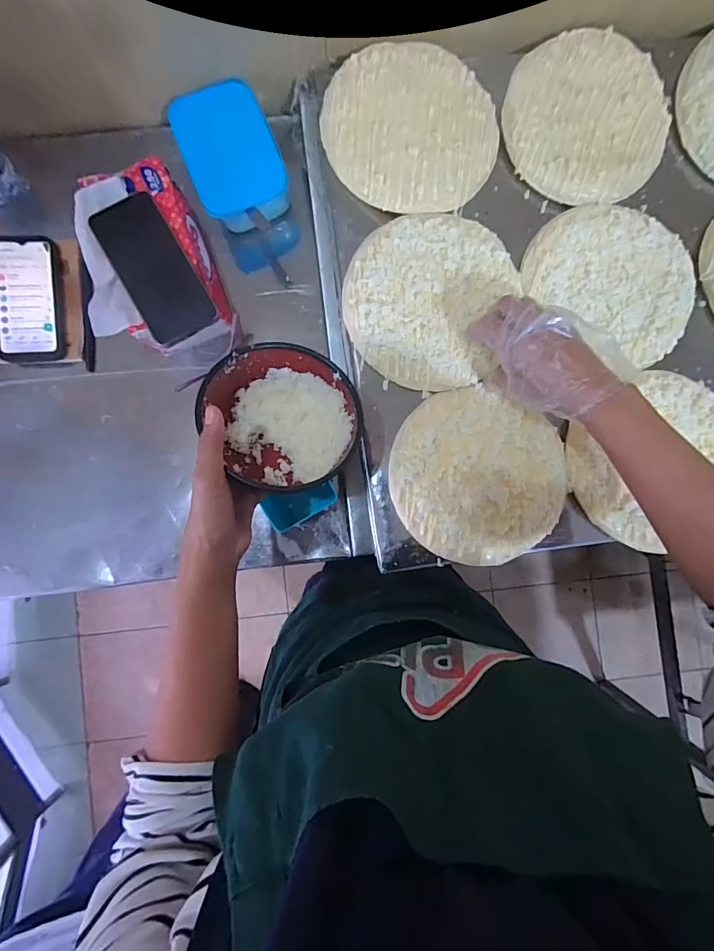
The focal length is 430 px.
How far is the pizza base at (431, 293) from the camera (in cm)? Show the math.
Edges: (342, 294), (522, 294)
Physical size across the view ≈ 20.3 cm
Size in pixels = 522 - 342 = 180 px
Depth = focal length × physical size / size in pixels = 430 × 20.3 / 180 = 48.5 cm
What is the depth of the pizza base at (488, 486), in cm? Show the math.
Edges: (477, 385), (477, 566)
Physical size across the view ≈ 20.1 cm
Size in pixels = 566 - 385 = 181 px
Depth = focal length × physical size / size in pixels = 430 × 20.1 / 181 = 47.8 cm
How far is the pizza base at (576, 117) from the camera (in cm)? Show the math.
Edges: (578, 28), (578, 206)
Physical size across the view ≈ 21.3 cm
Size in pixels = 206 - 28 = 178 px
Depth = focal length × physical size / size in pixels = 430 × 21.3 / 178 = 51.5 cm
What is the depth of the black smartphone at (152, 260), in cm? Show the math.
Edges: (117, 202), (193, 335)
Physical size across the view ≈ 17.4 cm
Size in pixels = √((193 - 117)² + (335 - 202)²) = 153 px
Depth = focal length × physical size / size in pixels = 430 × 17.4 / 153 = 48.9 cm
